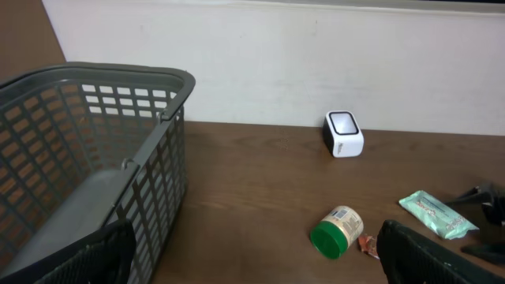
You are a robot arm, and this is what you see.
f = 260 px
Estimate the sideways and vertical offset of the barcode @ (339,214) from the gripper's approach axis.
right: 163 mm; down: 262 mm
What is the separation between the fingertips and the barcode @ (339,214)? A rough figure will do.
roughly 434 mm
